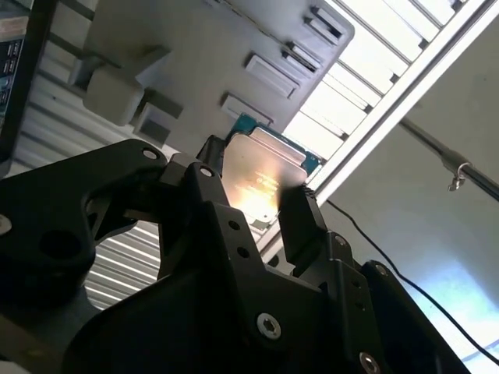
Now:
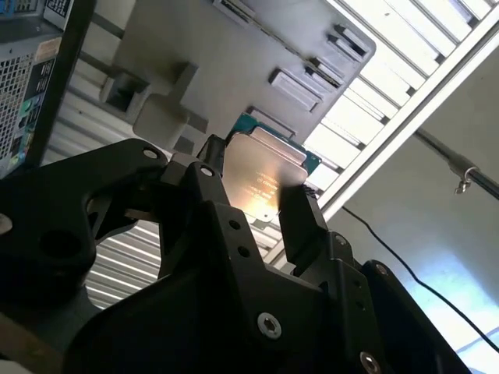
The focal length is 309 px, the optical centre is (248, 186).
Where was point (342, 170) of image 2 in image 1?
[325, 161]
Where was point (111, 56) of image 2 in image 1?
[83, 39]
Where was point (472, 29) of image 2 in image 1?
[455, 12]
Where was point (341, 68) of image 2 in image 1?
[319, 52]
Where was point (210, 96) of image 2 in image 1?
[184, 81]
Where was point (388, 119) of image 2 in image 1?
[371, 108]
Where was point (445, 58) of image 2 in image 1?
[428, 43]
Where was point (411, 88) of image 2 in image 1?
[394, 75]
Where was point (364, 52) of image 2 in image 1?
[340, 34]
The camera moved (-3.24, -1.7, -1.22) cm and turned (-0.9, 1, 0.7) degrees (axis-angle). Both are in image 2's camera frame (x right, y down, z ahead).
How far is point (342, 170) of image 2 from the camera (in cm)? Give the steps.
In image 1: (325, 161)
Lens distortion: small
With the camera's turn undone = (325, 161) rotated by (0.9, -1, -0.7) degrees = (319, 155)
Disparity in x = 319 - 342 = -23 px
Pixels from centre = 319 - 248 = 71 px
Depth = (focal length * move right - pixels from centre * move ahead) / disparity = (309 * (-3.24) - 71 * (-1.22)) / (-23) = (-1001.16 - (-86.62)) / (-23) = -914.54 / (-23) = 39.8 cm
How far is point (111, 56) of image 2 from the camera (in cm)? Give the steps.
In image 1: (83, 39)
Lens distortion: small
With the camera's turn undone = (83, 39) rotated by (0.9, -1, -0.7) degrees = (73, 34)
Disparity in x = 73 - 111 = -38 px
Pixels from centre = 73 - 248 = -175 px
Depth = (focal length * move right - pixels from centre * move ahead) / disparity = (309 * (-3.24) - (-175) * (-1.22)) / (-38) = (-1001.16 - 213.5) / (-38) = -1214.66 / (-38) = 32.0 cm
